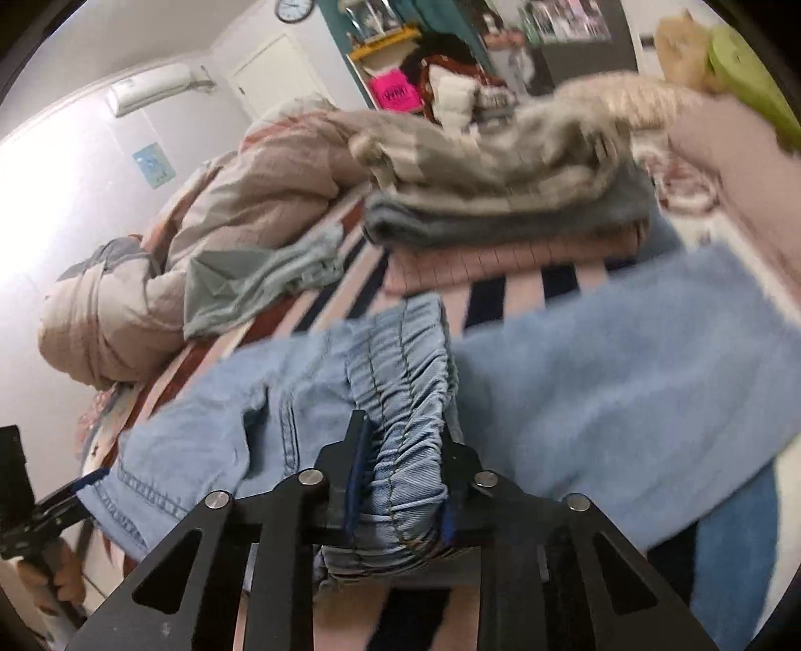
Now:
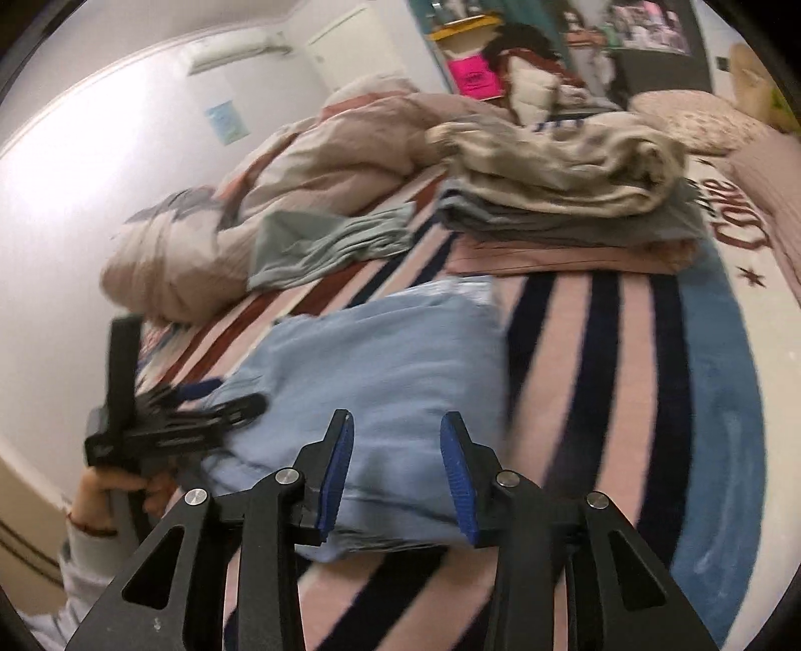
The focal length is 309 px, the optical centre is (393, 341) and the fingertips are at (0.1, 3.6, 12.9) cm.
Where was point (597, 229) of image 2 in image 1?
[543, 221]
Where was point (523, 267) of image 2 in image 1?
[468, 274]
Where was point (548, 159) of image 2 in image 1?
[483, 156]
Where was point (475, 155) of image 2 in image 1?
[403, 163]
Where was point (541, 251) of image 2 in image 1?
[484, 254]
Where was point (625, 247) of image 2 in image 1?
[574, 235]
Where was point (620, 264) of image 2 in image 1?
[571, 254]
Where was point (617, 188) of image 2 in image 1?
[560, 175]
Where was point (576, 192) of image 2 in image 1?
[516, 186]
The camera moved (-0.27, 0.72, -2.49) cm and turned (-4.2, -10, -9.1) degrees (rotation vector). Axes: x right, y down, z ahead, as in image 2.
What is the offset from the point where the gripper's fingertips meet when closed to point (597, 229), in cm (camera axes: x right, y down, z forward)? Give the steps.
Same point in image 1: (543, 221)
Lens distortion: too large to triangulate
Depth by eye ≈ 22.2 cm
Right of the camera ≈ 18.6 cm
Down from the camera ≈ -10.2 cm
Offset = (right, down, depth) - fingertips = (18.6, -10.2, 22.2) - (0.1, 3.6, 12.9) = (18.5, -13.8, 9.3) cm
Between the fingers? no
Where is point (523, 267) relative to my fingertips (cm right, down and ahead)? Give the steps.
Same point in image 1: (468, 274)
Lens distortion: too large to triangulate
Depth by eye ≈ 28.3 cm
Right of the camera ≈ 13.1 cm
Down from the camera ≈ -7.4 cm
Offset = (right, down, depth) - fingertips = (13.1, -7.4, 28.3) - (0.1, 3.6, 12.9) = (13.0, -11.0, 15.4) cm
Between the fingers? no
